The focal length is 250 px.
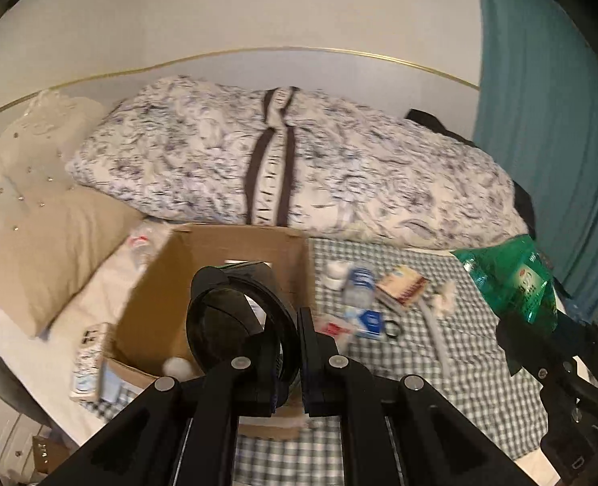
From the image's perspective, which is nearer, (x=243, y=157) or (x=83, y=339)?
(x=83, y=339)

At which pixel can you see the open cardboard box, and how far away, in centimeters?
[216,250], 40.4 centimeters

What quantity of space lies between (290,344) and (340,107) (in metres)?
0.873

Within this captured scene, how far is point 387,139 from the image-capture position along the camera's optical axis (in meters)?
0.699

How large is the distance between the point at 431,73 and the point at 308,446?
148.6cm

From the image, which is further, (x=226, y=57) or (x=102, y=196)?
(x=226, y=57)

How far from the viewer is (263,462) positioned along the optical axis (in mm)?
211

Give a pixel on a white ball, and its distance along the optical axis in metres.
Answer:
[177,365], 0.226 metres

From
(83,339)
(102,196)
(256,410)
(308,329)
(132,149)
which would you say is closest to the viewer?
(256,410)

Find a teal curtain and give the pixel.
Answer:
(545,118)

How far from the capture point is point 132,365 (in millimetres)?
216

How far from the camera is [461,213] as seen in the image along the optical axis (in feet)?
1.952

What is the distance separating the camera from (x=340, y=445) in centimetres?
23.7

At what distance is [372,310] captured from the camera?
1.448 feet

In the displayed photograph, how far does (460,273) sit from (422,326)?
0.229 m

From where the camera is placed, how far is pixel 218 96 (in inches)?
32.42

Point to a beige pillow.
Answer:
(51, 250)

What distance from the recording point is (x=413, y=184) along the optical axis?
1.958ft

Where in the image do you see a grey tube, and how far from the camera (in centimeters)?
[436,334], 38.1 centimeters

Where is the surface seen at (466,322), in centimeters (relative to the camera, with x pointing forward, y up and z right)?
(41.2, -16.1, 35.3)

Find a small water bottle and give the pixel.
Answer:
(358, 286)

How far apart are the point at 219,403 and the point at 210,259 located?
0.380 metres

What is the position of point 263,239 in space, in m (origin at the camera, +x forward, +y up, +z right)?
(0.392, 0.005, -0.056)
